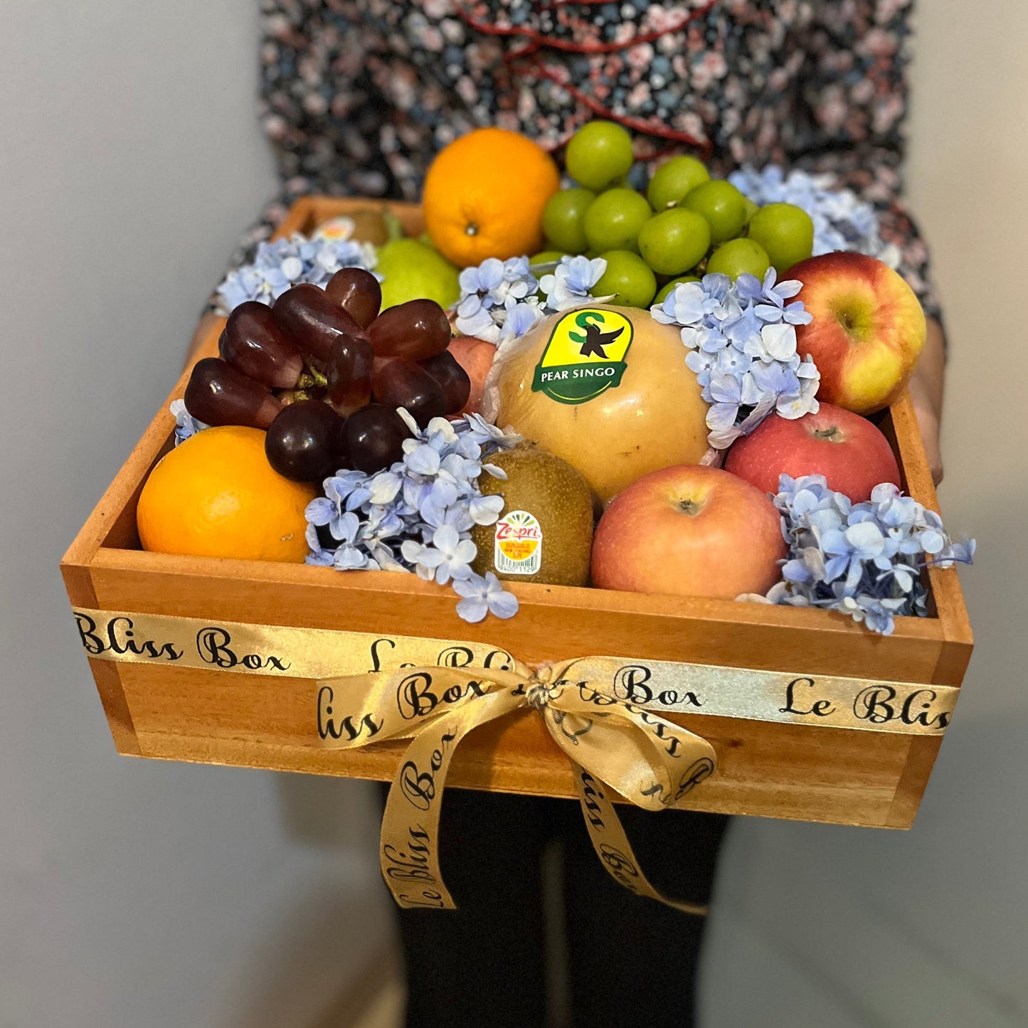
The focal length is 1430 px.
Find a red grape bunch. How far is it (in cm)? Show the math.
Pixel: (331, 374)
Endpoints: (185, 393), (459, 364)
Span in the image = √((459 − 185)² + (393 − 364)²) = 276 px
Real span ≈ 11.4 cm
Distance = focal length × real span ÷ span in the image = 1430 × 11.4 ÷ 276 = 59.1 cm
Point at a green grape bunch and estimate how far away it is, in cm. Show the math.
Pixel: (664, 221)
Endpoints: (553, 196), (810, 254)
Span in the image = √((810 − 553)² + (254 − 196)²) = 263 px
Real span ≈ 12.3 cm
Distance = focal length × real span ÷ span in the image = 1430 × 12.3 ÷ 263 = 66.9 cm
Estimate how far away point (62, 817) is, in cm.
77.6
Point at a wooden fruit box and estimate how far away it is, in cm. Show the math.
Pixel: (531, 635)
Endpoints: (74, 605), (956, 685)
Span in the image = √((956 − 74)² + (685 − 605)²) = 886 px
Real span ≈ 35.1 cm
Distance = focal length × real span ÷ span in the image = 1430 × 35.1 ÷ 886 = 56.7 cm
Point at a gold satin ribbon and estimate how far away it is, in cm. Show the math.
Pixel: (499, 688)
Endpoints: (87, 651), (938, 731)
Span in the image = √((938 − 87)² + (731 − 651)²) = 855 px
Real span ≈ 33.7 cm
Distance = focal length × real span ÷ span in the image = 1430 × 33.7 ÷ 855 = 56.4 cm
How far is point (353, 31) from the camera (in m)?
0.804
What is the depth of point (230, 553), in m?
0.568
